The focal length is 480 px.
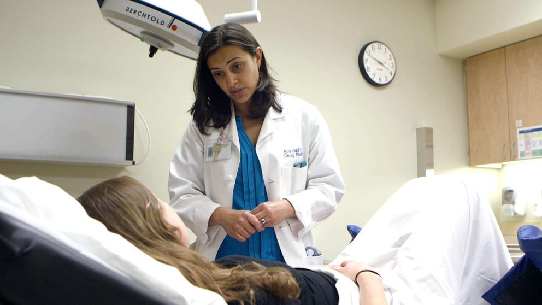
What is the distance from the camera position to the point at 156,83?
8.49 ft

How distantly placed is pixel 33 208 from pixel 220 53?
1.05m

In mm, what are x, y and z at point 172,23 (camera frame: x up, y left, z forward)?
(413, 315, 1522)

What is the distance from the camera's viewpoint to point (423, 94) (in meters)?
3.85

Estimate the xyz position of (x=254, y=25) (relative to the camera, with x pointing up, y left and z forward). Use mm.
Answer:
(788, 104, 2969)

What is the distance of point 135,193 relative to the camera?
0.95 metres

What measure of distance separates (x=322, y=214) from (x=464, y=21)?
2790 mm

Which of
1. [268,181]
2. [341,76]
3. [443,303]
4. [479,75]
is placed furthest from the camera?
[479,75]

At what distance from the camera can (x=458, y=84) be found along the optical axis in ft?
13.5

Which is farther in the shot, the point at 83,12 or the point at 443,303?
the point at 83,12

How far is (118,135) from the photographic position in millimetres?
2305

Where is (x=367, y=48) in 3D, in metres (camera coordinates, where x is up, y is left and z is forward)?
(0.76, -0.71, 3.50)

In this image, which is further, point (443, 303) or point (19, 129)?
point (19, 129)

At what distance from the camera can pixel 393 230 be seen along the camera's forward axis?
1.48 meters

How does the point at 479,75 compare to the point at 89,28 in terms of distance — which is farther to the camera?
the point at 479,75

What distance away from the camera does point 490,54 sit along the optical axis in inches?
154

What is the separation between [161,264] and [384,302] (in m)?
0.56

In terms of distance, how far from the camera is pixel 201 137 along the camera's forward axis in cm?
183

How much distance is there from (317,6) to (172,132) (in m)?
1.43

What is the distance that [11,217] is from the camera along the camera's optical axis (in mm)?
638

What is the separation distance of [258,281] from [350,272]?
437mm

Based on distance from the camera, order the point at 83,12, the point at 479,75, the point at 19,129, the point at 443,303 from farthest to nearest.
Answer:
the point at 479,75
the point at 83,12
the point at 19,129
the point at 443,303

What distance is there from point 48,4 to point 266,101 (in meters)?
1.31
